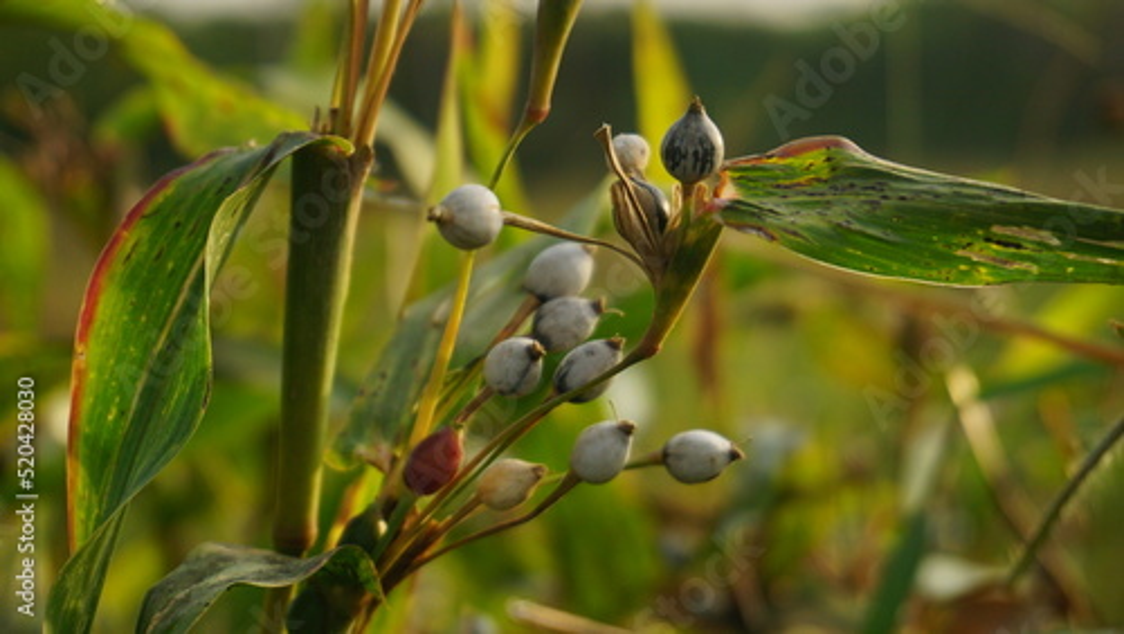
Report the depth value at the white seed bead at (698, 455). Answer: approx. 25 centimetres
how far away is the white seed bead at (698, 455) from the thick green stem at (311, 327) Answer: approx. 5 centimetres
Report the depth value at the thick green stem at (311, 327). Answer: approx. 26 centimetres
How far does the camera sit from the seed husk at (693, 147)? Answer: approx. 24 centimetres
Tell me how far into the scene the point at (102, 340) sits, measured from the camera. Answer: approx. 26 centimetres
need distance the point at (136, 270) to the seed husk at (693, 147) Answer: approx. 8 centimetres
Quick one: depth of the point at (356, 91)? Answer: approx. 26 centimetres
